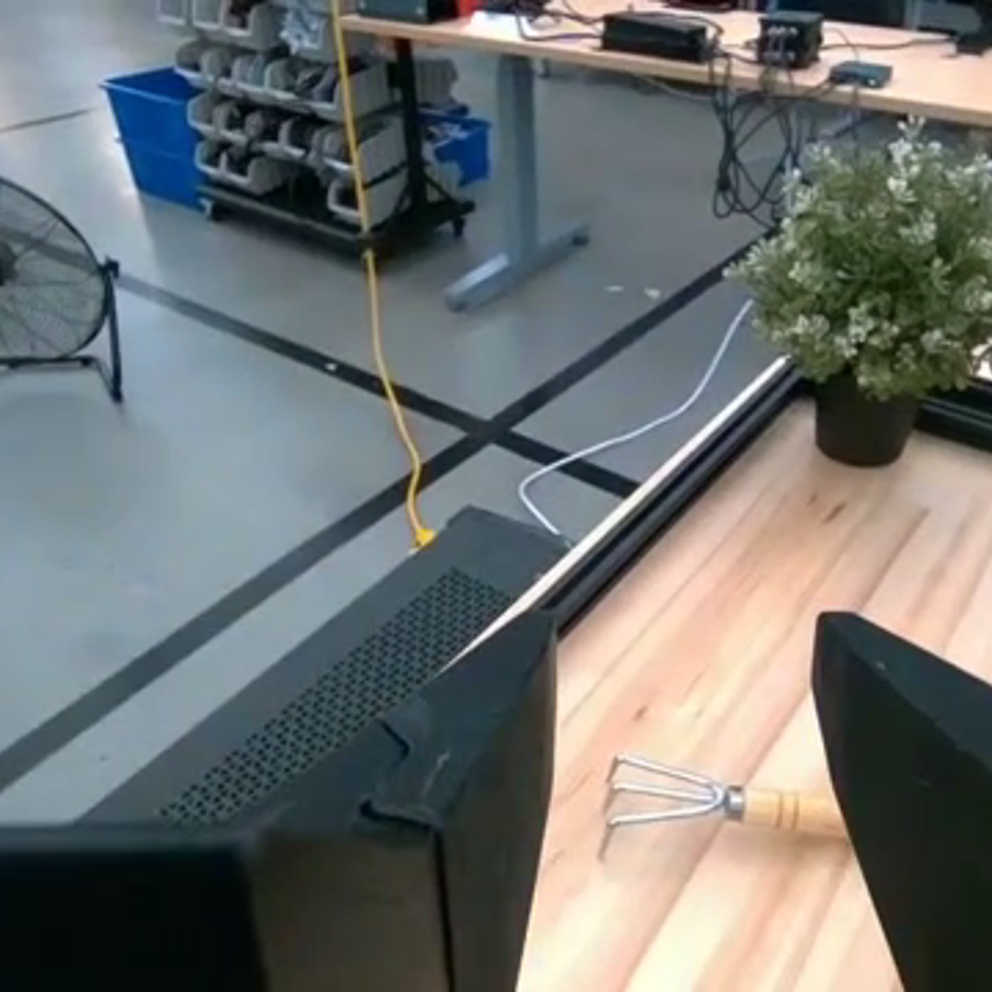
Input: If the wooden-handled rake were slid sideways to the farther side edge of the photo, which edge would it reach, left or right? Format: JSON
Output: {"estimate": "left"}
Input: The wooden-handled rake would end up on which side, left or right, if the picture were turned through 180°? Format: JSON
Output: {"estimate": "left"}
